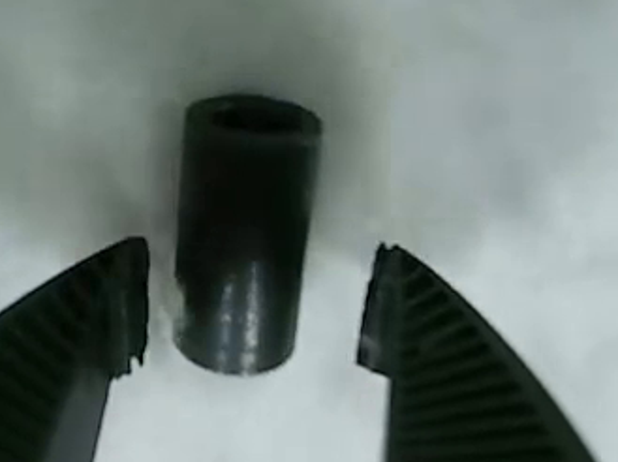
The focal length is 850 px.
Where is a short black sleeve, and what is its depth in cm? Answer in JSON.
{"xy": [243, 233], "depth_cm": 10.8}
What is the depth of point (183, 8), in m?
0.12
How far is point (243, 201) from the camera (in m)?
0.11
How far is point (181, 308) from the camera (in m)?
0.12
